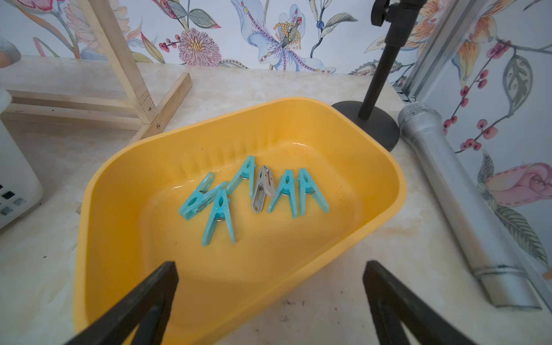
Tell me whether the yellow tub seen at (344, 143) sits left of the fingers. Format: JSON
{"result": false}
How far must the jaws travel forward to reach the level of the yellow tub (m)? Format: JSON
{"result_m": 0.144}
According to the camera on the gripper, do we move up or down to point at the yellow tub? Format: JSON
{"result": "up"}
